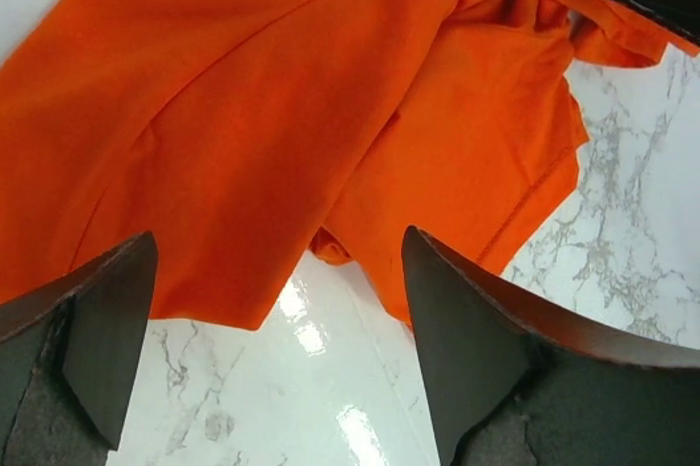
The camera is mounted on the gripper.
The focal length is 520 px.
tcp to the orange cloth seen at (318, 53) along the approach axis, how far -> 0.081 m
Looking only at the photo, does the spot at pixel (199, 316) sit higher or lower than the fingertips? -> lower
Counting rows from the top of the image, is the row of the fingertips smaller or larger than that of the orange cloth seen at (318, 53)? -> larger
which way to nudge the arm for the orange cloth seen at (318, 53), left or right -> right
